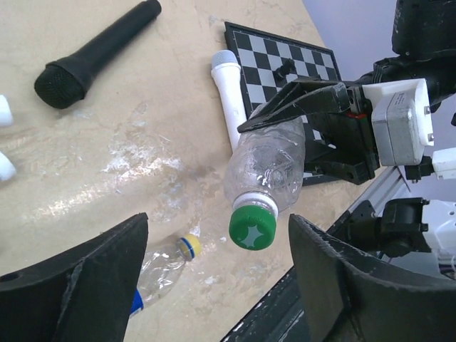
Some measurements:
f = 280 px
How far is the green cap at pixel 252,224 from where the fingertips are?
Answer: 3.3 cm
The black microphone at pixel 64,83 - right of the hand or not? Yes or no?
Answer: no
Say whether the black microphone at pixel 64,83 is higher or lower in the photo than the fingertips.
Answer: higher
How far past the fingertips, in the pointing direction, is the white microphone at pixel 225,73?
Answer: 33.2 cm
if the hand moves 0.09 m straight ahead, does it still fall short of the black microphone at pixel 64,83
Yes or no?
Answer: yes
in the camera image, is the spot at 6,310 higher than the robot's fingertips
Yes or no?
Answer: no
